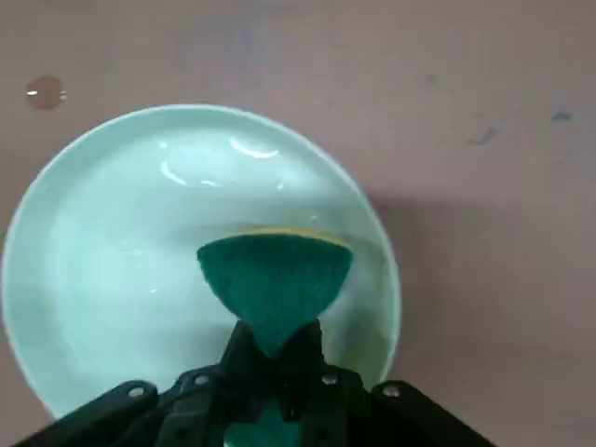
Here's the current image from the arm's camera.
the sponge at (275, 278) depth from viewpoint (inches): 5
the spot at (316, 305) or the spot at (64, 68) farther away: spot at (64, 68)
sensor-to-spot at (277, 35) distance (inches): 6
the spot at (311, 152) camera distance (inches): 6
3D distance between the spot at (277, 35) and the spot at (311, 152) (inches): 2
